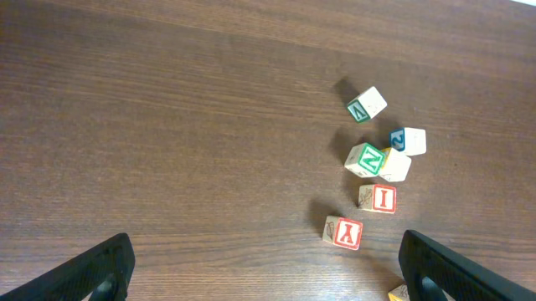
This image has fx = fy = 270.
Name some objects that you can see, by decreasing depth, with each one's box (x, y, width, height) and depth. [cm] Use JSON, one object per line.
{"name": "wooden letter block", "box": [389, 128, 37, 28], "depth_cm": 33.7}
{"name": "wooden letter block", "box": [347, 86, 40, 37], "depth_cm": 33.3}
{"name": "wooden letter block", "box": [379, 147, 32, 35], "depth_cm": 32.7}
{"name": "wooden letter block", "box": [344, 143, 41, 35], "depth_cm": 31.8}
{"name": "wooden letter block", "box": [358, 184, 38, 30], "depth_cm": 31.4}
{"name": "wooden letter block", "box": [322, 216, 41, 34], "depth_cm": 29.8}

